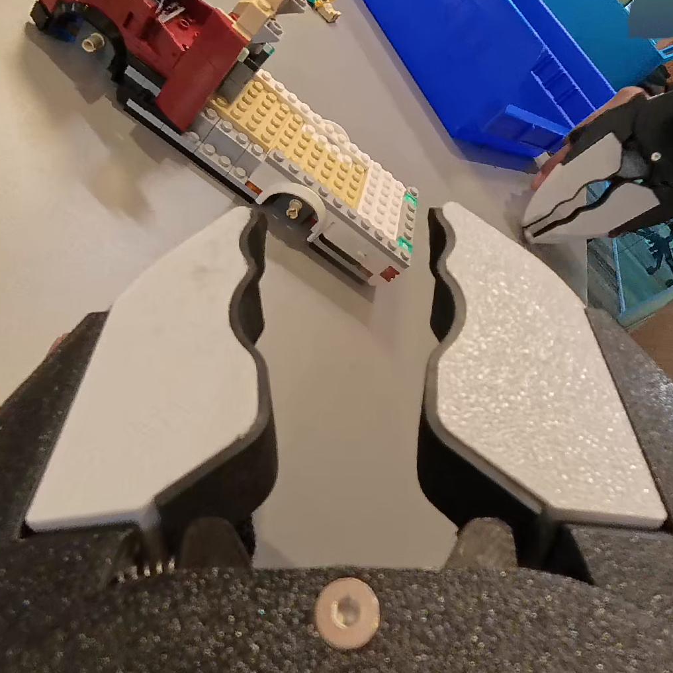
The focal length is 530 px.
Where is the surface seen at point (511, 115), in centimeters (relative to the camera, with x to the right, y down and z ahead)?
(14.3, -18.2, 40.3)

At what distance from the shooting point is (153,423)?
76mm

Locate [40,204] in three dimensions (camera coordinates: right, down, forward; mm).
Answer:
(-93, -44, 167)

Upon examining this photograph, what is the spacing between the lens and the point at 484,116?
40.5 cm

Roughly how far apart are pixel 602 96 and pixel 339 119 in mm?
356

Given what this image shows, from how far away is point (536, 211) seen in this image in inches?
15.70

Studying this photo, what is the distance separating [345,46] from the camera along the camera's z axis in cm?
38.3

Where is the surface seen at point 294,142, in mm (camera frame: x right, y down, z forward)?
(-19, -94, 240)

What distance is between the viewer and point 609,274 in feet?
10.92

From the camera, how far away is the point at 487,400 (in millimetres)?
78

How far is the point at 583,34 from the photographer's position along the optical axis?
840 millimetres

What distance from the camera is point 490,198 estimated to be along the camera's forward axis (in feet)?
1.37

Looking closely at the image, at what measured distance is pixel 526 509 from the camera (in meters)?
0.07
